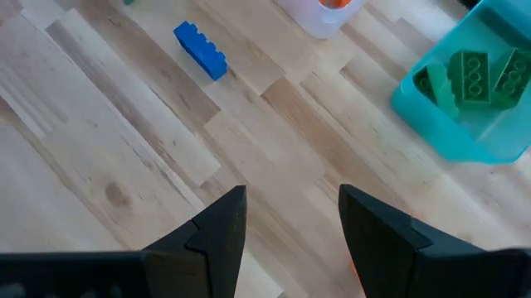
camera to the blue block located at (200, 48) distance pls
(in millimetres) That's 296 mm.
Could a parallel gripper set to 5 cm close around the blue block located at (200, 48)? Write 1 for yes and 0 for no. 1
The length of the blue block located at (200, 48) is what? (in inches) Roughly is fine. My estimate is 3 in.
